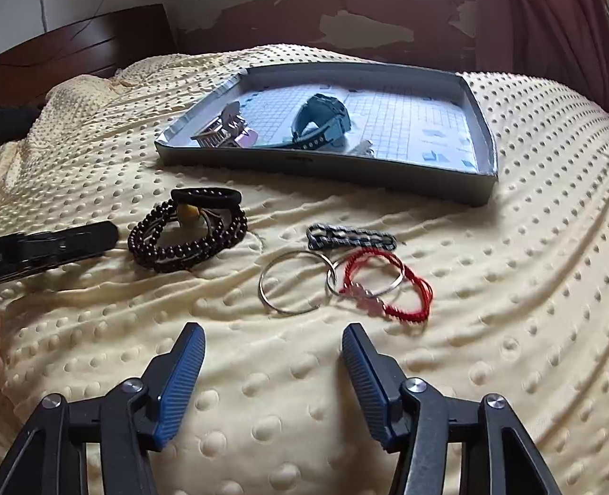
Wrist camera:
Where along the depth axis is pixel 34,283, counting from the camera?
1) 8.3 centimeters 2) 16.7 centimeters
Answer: 2
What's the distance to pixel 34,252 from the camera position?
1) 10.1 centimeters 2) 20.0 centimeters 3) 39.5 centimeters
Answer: 1
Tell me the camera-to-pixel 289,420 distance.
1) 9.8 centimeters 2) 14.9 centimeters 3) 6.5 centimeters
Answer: 1
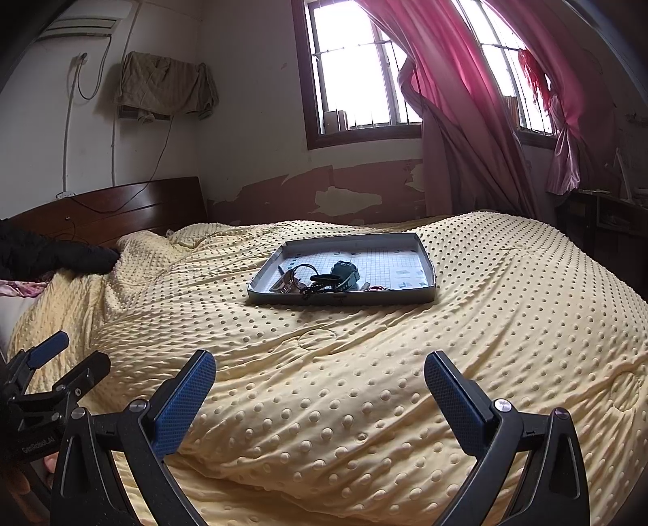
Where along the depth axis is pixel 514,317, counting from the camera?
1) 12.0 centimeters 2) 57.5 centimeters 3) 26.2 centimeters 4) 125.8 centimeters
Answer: 3
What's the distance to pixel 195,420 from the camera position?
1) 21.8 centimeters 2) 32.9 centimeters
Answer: 1
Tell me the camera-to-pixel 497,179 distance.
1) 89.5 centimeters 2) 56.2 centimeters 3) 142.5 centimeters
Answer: 1
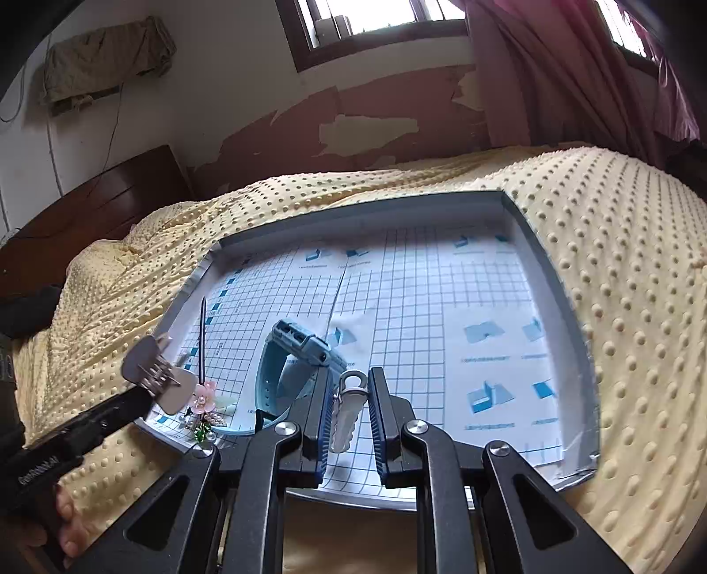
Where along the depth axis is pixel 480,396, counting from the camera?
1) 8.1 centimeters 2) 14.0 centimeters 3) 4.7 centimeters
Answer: 2
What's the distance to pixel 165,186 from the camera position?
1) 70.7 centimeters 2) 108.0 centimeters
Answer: 2
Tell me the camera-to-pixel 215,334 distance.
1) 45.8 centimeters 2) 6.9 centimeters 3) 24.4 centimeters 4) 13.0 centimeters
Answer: 3
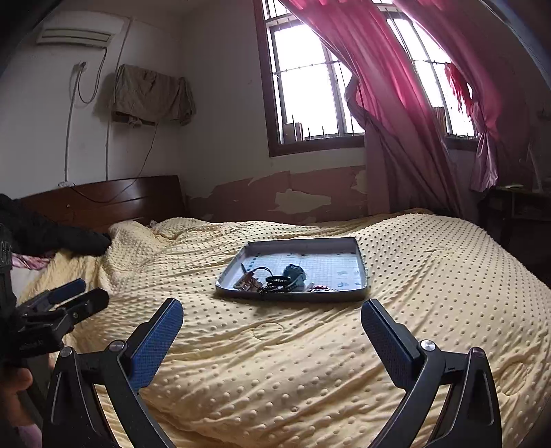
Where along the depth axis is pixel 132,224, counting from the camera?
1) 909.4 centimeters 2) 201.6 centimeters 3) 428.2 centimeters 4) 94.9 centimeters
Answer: 4
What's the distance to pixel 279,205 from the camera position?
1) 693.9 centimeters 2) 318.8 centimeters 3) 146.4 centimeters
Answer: 3
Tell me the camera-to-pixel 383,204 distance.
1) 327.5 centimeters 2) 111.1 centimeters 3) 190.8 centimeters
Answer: 2
